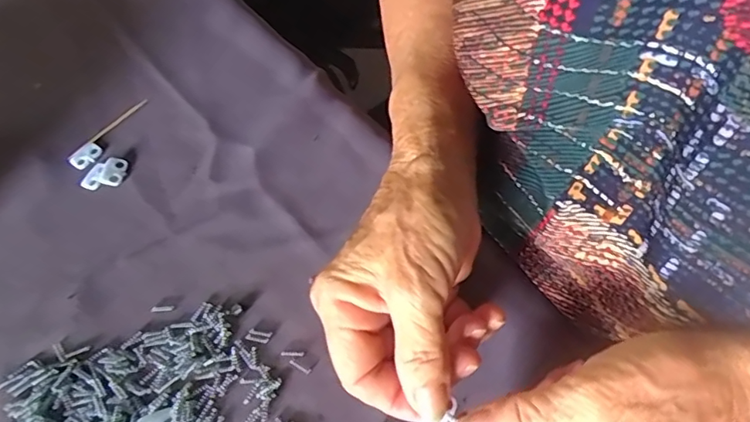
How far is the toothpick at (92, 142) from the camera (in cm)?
34.1
